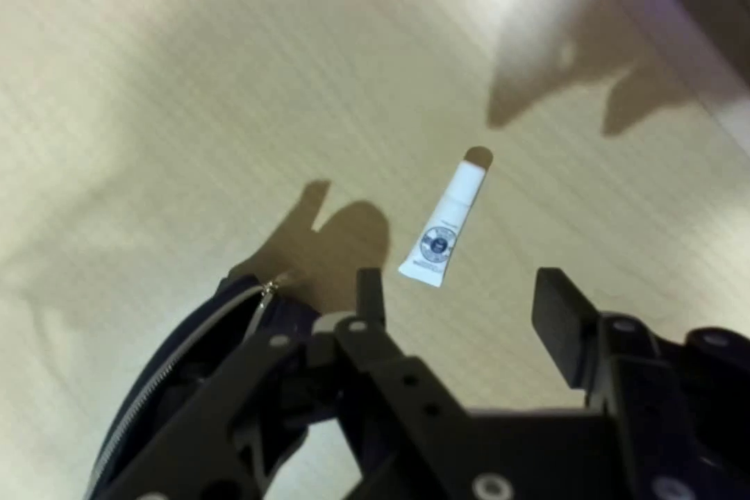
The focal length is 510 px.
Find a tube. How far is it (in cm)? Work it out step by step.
Pixel: (448, 224)
Edges: (418, 280), (466, 161)
Size in pixels = √((466 - 418)² + (280 - 161)²) = 128 px
True size ≈ 7.0 cm
Depth = focal length × true size / size in pixels = 510 × 7.0 / 128 = 27.9 cm
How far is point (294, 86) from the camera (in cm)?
26.9
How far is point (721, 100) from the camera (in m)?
0.248
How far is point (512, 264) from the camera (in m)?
0.277
